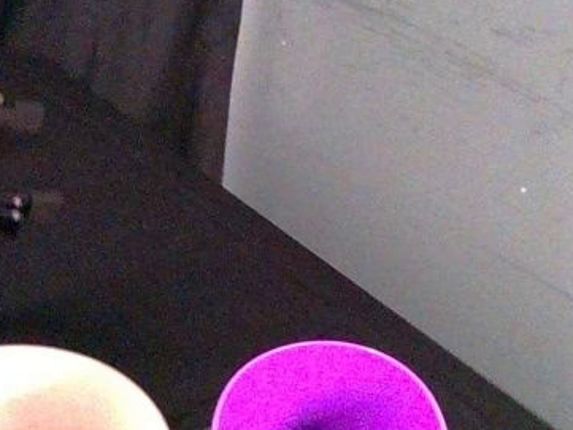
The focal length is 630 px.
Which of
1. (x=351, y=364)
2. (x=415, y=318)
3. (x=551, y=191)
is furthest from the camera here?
(x=415, y=318)

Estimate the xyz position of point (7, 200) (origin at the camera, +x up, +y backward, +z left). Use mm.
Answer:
(8, -359, 162)

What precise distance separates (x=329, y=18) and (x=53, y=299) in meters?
0.574

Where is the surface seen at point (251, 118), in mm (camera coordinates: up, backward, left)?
(154, -1000, 56)

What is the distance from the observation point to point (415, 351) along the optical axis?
1.610 feet

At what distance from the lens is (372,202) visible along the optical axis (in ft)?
2.883

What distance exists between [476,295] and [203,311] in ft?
1.478

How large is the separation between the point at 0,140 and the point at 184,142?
33.9cm

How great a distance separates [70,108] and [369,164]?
1.300ft

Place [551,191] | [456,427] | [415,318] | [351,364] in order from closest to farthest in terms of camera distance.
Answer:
1. [351,364]
2. [456,427]
3. [551,191]
4. [415,318]

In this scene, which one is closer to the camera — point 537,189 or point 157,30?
point 537,189

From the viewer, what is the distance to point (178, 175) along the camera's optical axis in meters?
0.642

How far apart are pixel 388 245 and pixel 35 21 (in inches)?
22.56

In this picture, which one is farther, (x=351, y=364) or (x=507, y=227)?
(x=507, y=227)

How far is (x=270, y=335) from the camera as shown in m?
0.469

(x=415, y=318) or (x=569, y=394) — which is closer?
(x=569, y=394)

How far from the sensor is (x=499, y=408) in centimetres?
45.8

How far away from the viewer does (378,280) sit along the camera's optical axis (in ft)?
2.967

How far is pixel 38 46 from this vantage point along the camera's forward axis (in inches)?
33.81

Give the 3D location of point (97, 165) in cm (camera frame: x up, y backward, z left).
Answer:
(4.9, -62.0, 18.8)

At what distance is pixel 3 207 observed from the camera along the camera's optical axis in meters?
0.357

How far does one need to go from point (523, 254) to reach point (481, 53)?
0.800 feet

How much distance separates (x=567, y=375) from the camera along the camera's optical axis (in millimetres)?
748
